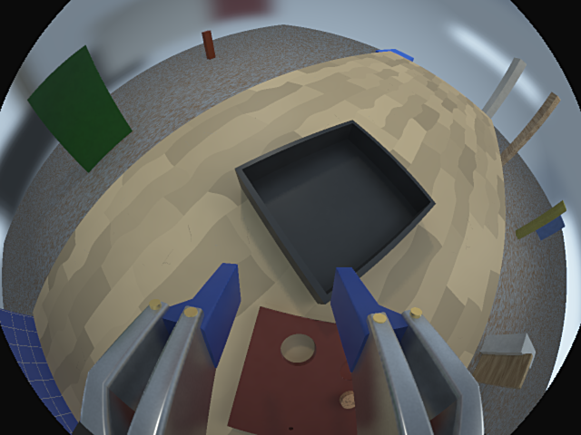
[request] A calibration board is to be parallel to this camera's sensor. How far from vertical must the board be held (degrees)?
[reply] about 65°
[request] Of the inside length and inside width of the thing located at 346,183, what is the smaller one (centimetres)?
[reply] about 14.4 centimeters
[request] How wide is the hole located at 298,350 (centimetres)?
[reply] about 3.2 centimeters
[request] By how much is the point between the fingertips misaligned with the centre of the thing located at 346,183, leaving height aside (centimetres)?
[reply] about 11.8 centimeters
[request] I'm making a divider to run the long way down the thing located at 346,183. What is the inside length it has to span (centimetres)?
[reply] about 16.2 centimeters
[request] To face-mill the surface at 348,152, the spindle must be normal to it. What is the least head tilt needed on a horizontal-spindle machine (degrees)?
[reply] about 90°
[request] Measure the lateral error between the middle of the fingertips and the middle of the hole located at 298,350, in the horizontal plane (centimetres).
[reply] about 5.6 centimeters
